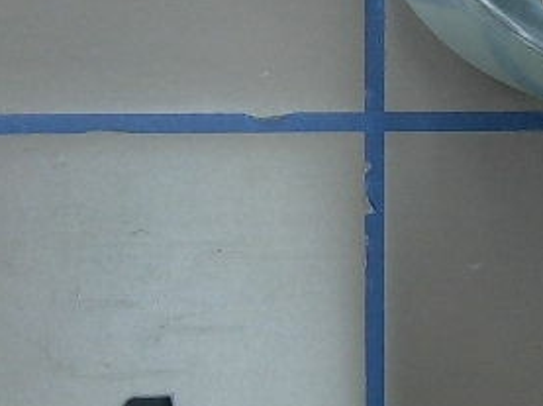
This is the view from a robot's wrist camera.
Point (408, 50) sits 0.43 m from the camera.
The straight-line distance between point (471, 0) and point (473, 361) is 0.21 m.
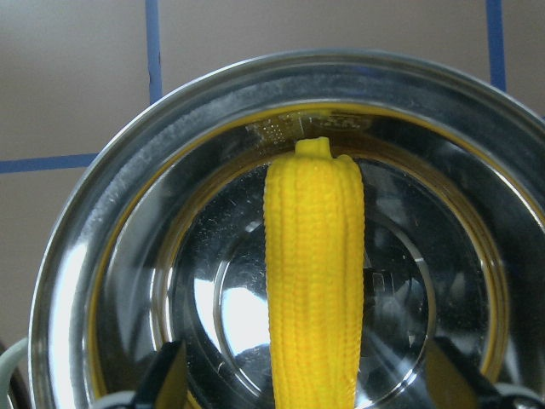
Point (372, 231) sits 0.24 m from the camera.
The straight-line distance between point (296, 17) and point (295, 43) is 0.02 m.
